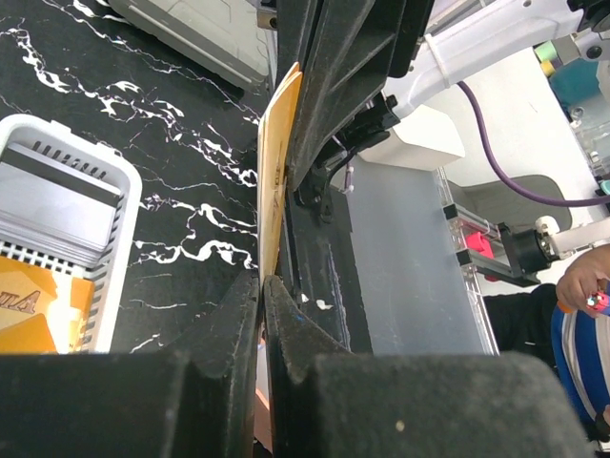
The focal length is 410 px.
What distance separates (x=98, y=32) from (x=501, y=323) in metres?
1.15

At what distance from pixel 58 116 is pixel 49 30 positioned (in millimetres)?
93

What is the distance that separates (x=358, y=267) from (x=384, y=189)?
21.3 cm

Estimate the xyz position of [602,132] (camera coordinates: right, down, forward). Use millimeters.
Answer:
(1560, -509, 2310)

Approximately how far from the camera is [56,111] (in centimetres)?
33.5

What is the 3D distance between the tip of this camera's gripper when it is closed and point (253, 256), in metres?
0.30

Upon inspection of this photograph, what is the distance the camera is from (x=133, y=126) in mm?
390

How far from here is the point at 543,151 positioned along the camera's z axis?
2346 mm

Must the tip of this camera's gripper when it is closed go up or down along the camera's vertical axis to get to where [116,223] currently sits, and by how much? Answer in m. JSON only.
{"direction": "up", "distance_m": 0.023}

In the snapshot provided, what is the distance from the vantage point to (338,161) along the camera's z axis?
581 millimetres

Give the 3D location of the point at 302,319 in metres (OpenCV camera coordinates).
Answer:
(-0.001, 0.022, 0.099)

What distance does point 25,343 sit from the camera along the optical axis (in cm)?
23.4

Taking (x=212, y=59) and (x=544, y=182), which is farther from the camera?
(x=544, y=182)

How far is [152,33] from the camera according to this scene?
44.4cm

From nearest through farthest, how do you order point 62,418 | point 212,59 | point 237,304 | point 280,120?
1. point 62,418
2. point 237,304
3. point 280,120
4. point 212,59

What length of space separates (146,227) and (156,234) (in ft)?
0.04

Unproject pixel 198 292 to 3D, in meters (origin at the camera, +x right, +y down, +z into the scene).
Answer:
(-0.100, 0.059, 0.379)

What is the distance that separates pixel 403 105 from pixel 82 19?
0.36m

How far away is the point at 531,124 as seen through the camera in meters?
2.40

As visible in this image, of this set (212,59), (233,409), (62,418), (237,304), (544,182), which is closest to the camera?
(62,418)

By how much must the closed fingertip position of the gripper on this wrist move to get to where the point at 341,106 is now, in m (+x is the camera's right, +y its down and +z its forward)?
(0.032, -0.073, 0.034)

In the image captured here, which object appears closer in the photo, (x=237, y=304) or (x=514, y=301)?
(x=237, y=304)

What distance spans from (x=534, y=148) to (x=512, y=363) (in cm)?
268.0

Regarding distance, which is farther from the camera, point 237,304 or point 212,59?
point 212,59

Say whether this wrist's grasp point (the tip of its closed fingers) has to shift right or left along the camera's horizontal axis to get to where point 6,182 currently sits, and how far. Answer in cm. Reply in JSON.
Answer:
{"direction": "left", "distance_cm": 18.8}

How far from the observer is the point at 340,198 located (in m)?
0.63

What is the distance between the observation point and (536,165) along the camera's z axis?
7.704ft
